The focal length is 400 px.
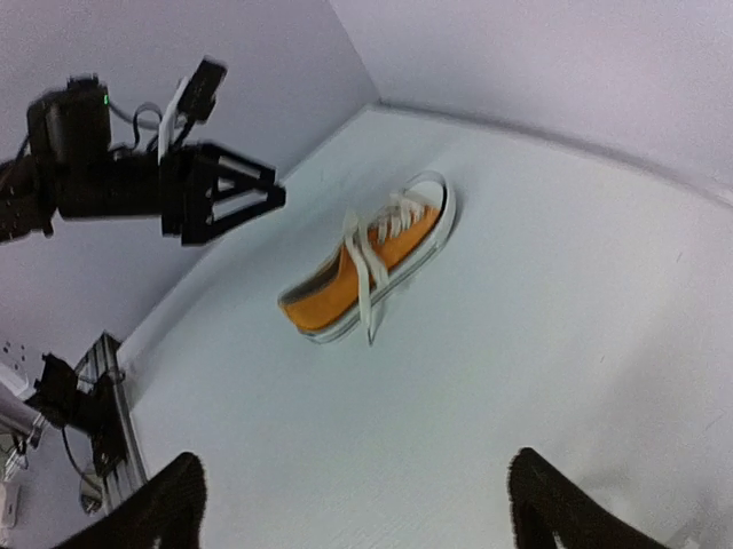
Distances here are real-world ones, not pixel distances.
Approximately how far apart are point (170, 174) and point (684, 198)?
0.574m

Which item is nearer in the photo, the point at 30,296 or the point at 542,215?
the point at 542,215

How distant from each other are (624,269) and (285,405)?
41.3 centimetres

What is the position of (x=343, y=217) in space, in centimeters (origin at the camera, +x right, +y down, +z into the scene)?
(-2.5, -9.3, 63.4)

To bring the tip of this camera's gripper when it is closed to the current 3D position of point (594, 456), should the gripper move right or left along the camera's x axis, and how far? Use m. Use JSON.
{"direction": "right", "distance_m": 0.196}

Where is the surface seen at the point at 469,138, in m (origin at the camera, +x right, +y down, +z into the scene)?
(0.192, -0.237, 0.639)

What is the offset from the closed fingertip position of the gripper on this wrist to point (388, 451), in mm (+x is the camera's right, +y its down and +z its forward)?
(27, 118, 259)

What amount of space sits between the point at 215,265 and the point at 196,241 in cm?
43.4

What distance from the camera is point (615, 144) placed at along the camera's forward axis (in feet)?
1.403

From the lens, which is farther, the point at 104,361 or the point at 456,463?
the point at 104,361

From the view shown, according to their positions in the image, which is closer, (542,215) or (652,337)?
(652,337)

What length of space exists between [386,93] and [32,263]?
0.756 meters

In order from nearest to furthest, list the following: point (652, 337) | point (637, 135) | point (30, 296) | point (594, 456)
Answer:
point (594, 456)
point (652, 337)
point (637, 135)
point (30, 296)

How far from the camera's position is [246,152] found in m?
0.702

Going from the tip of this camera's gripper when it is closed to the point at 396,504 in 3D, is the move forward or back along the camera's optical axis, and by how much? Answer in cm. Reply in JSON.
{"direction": "forward", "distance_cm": 22.0}

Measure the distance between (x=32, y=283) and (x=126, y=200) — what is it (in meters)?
0.447

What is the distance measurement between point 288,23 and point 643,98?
618 mm

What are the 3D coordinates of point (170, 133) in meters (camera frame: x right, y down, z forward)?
(-0.162, -0.123, 0.299)

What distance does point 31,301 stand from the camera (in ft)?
1.771

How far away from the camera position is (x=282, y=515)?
0.347m

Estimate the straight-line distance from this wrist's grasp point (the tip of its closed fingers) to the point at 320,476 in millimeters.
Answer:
311

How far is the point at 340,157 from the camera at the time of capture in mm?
779

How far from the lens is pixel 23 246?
502mm

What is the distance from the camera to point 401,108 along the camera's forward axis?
76.7cm

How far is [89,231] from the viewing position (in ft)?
1.878

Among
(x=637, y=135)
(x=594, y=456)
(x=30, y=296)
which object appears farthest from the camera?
(x=30, y=296)

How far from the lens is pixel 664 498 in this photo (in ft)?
0.697
